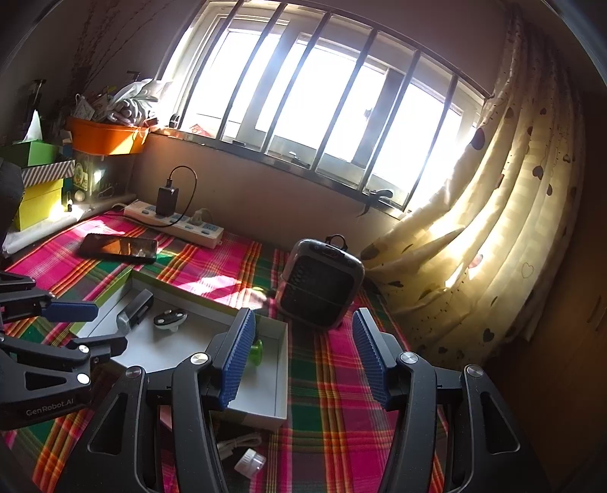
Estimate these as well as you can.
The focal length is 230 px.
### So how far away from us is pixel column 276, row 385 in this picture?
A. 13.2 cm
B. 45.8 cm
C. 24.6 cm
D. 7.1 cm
C. 24.6 cm

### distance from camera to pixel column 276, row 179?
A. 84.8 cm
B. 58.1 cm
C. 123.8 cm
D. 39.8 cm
B. 58.1 cm

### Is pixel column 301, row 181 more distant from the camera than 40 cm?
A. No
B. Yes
B. Yes

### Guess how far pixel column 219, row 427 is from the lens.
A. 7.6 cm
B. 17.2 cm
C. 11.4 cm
B. 17.2 cm

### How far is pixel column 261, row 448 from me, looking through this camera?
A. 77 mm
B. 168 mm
B. 168 mm

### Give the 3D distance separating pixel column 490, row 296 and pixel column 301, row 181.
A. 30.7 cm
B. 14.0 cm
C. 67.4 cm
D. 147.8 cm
C. 67.4 cm

